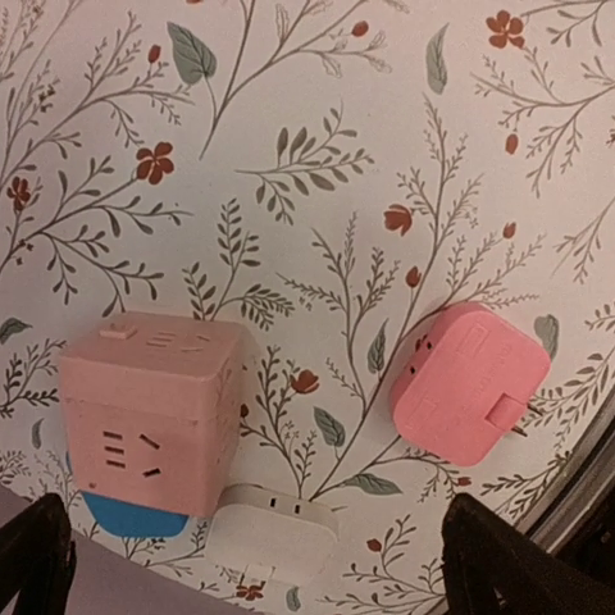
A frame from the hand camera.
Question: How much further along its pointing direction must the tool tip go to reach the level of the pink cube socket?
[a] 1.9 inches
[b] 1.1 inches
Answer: a

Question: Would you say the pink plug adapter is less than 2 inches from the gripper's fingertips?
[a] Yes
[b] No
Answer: b

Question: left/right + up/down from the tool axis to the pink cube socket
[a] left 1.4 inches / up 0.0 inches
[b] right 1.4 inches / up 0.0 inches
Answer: a

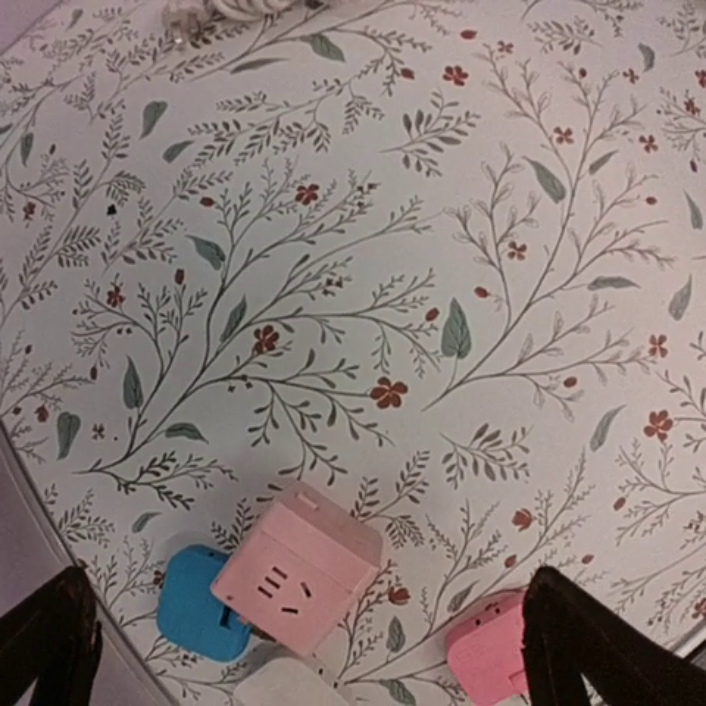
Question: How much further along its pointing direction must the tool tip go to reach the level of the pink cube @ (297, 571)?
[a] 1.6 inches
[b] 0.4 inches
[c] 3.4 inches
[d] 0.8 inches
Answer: c

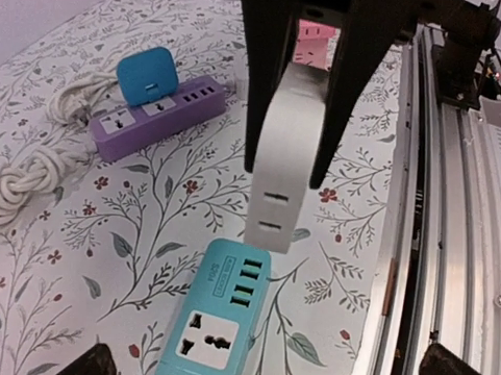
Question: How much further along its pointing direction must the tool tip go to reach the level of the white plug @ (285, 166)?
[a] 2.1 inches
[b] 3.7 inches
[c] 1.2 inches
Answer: c

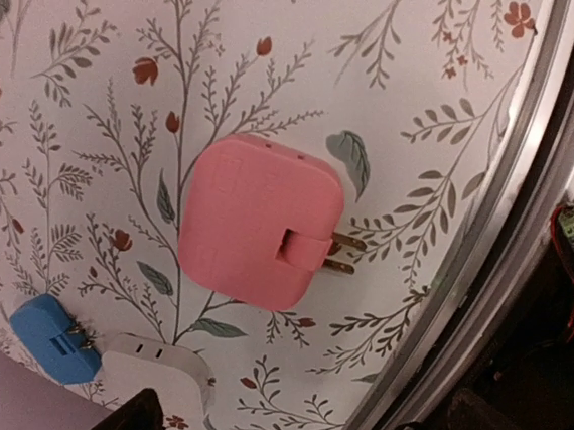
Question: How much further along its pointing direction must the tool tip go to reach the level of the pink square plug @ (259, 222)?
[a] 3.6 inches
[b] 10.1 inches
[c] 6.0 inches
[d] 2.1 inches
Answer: d

